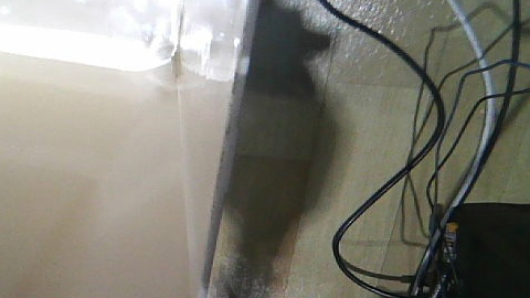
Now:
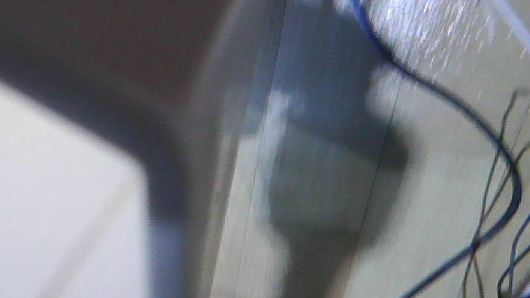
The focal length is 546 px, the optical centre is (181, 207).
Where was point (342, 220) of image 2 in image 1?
[295, 152]
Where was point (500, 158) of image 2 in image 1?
[425, 87]
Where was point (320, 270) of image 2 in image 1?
[279, 200]
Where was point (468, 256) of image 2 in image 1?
[404, 175]
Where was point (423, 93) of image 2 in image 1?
[357, 33]
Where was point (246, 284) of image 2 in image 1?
hidden
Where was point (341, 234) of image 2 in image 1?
[295, 165]
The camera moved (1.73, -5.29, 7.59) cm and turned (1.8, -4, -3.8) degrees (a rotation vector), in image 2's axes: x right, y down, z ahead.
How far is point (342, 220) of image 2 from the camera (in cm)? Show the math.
Match in image 1: (295, 152)
Lens distortion: small
With the camera's turn undone = (295, 152) rotated by (-1.8, 4, 3.8) degrees = (338, 178)
Disparity in y = 178 − 220 = -42 px
Pixels from centre = 178 − 207 = -29 px
Depth = (focal length × move down − pixels from centre × move ahead) ÷ disparity = (546 × (-5.29) − (-29) × 7.59) ÷ (-42) = (-2888.34 − (-220.11)) ÷ (-42) = -2668.23 ÷ (-42) = 63.5 cm
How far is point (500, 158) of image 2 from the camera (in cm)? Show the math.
Match in image 1: (425, 87)
Lens distortion: small
With the camera's turn undone = (425, 87) rotated by (-1.8, 4, 3.8) degrees = (478, 119)
Disparity in y = 119 − 158 = -39 px
Pixels from centre = 119 − 207 = -88 px
Depth = (focal length × move down − pixels from centre × move ahead) ÷ disparity = (546 × (-5.29) − (-88) × 7.59) ÷ (-39) = (-2888.34 − (-667.92)) ÷ (-39) = -2220.42 ÷ (-39) = 56.9 cm
